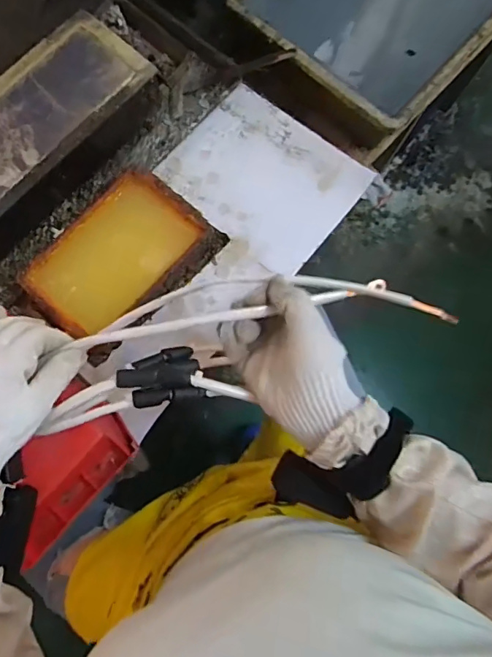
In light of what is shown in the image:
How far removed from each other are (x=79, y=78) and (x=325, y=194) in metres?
0.350

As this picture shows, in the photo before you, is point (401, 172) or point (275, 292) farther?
point (401, 172)

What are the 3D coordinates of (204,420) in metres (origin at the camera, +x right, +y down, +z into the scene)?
(-0.131, 0.275, 1.431)

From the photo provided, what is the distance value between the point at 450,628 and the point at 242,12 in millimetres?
684

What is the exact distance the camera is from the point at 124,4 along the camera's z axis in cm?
58.0

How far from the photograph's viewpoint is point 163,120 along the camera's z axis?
2.074ft

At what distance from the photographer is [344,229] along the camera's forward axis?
154.4 cm

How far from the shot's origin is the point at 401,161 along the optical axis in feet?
5.191

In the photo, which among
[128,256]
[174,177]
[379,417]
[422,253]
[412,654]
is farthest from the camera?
[422,253]

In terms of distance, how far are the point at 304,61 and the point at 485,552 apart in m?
0.568

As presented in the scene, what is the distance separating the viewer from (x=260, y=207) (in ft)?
2.045

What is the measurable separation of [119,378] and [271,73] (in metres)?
0.520

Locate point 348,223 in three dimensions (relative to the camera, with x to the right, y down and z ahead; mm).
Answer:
(328, -344, 1538)

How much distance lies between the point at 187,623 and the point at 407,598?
0.103 meters

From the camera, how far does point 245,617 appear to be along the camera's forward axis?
223 mm

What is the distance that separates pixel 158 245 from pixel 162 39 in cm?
27.8

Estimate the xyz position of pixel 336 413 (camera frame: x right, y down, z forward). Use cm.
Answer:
(6.6, 6.2, 35.8)

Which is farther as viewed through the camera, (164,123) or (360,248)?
(360,248)

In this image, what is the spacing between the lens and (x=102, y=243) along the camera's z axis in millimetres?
543

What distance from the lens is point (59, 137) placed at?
535mm

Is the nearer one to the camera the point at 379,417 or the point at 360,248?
the point at 379,417

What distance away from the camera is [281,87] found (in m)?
0.677

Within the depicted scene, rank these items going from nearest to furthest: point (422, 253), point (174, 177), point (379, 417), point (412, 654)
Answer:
point (412, 654), point (379, 417), point (174, 177), point (422, 253)
